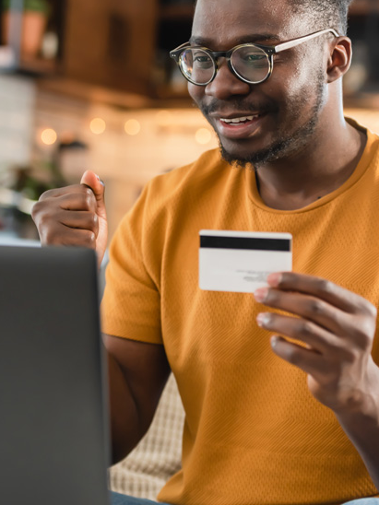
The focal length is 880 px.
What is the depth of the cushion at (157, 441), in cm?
155.7
